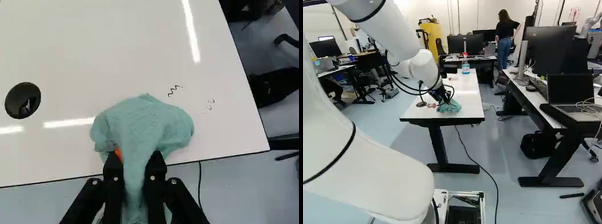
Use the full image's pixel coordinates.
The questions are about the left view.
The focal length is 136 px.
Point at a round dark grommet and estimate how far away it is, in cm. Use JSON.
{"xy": [22, 100], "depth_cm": 29.8}
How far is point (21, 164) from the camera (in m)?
0.277
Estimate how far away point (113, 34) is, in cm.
32.8
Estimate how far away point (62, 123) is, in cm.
29.3
